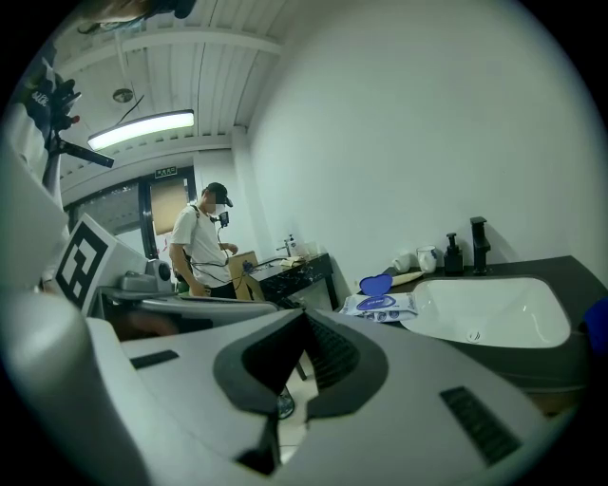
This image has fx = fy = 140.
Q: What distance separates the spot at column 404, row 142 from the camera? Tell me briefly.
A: Depth: 45.0 cm.
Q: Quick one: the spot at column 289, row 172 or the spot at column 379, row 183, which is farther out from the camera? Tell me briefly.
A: The spot at column 289, row 172, I'd say.
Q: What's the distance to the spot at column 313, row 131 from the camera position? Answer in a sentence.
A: It's 83.1 cm away.
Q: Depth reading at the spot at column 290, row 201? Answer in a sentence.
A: The spot at column 290, row 201 sits about 125.7 cm away.
